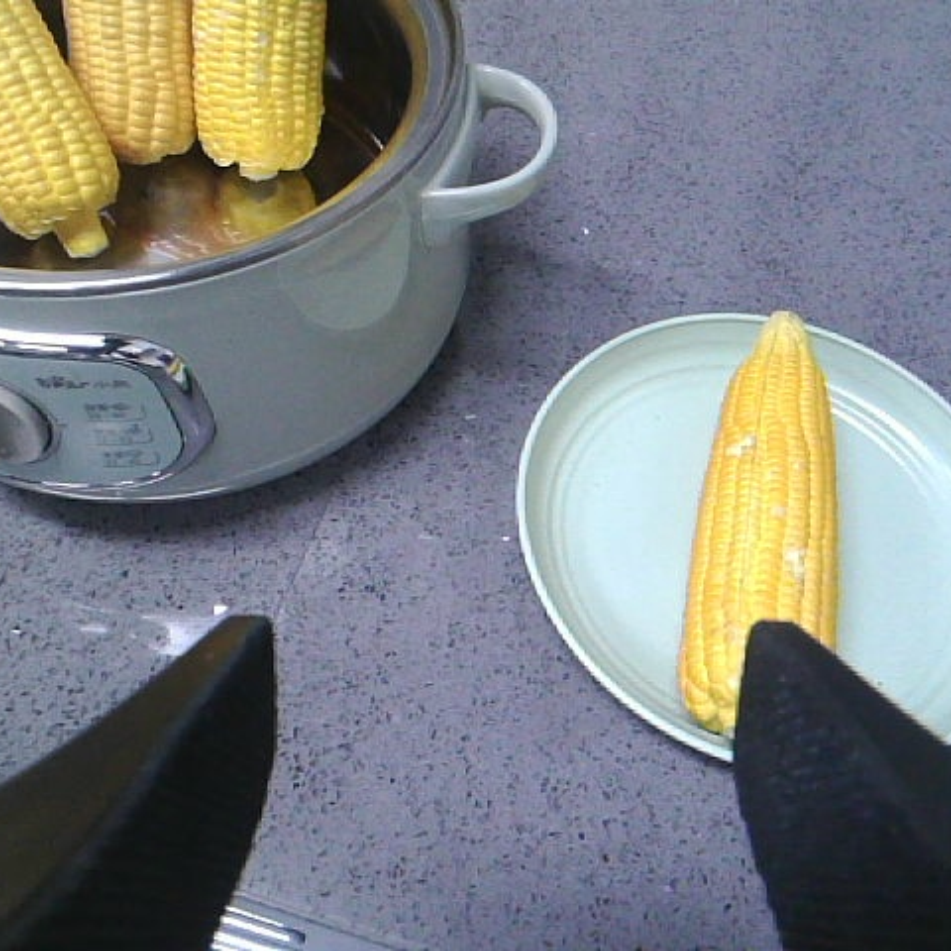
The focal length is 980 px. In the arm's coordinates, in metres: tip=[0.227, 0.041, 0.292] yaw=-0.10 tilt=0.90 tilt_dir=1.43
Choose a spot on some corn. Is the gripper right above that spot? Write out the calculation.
Corn: at (763, 555)
Where the gripper would land: (467, 906)
Gap right in the image ≈ 0.098 m
Gap up in the image ≈ 0.106 m
Image right, in the arm's axes = (cos(yaw), sin(yaw)) = (cos(-0.10), sin(-0.10)) = (0.995, -0.100)
Image up, in the arm's axes = (-sin(yaw), cos(yaw)) = (0.100, 0.995)
Move = gap right * image right + gap up * image up = 0.098 * (0.995, -0.100) + 0.106 * (0.100, 0.995) = (0.108, 0.096) m
Goal = tip + move = (0.227, 0.041) + (0.108, 0.096) = (0.335, 0.137) m
Distance to move = sqrt(0.108^2 + 0.096^2) = 0.144 m
Lined up (within 0.02 m)? 0.144 >= 0.02, so no
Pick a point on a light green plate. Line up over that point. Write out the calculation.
Light green plate: at (936, 535)
Where the gripper would land: (467, 906)
Gap right in the image ≈ 0.182 m
Gap up in the image ≈ 0.135 m
Image right, in the arm's axes = (cos(yaw), sin(yaw)) = (cos(-0.10), sin(-0.10)) = (0.995, -0.100)
Image up, in the arm's axes = (-sin(yaw), cos(yaw)) = (0.100, 0.995)
Move = gap right * image right + gap up * image up = 0.182 * (0.995, -0.100) + 0.135 * (0.100, 0.995) = (0.195, 0.116) m
Goal = tip + move = (0.227, 0.041) + (0.195, 0.116) = (0.422, 0.157) m
Distance to move = sqrt(0.195^2 + 0.116^2) = 0.227 m
Lined up before moving (within 0.02 m)? 0.227 >= 0.02, so no
